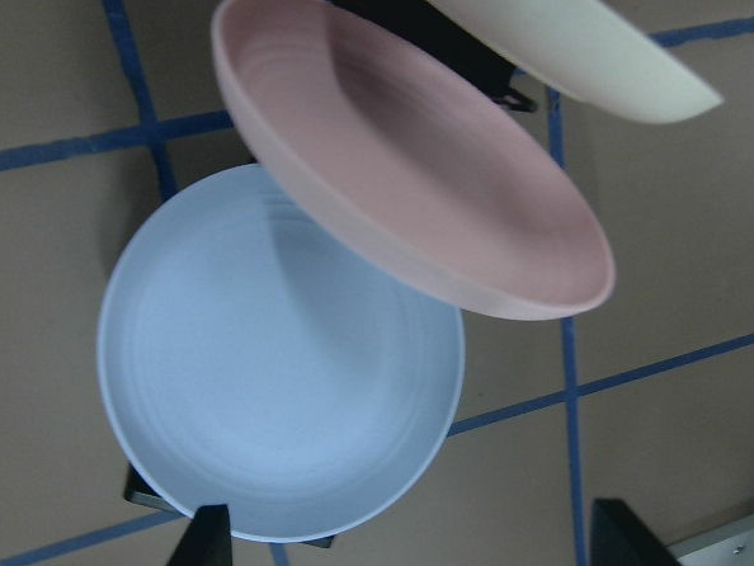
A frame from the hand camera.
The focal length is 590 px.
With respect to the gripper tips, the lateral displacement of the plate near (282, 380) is 6.0 cm to the left.
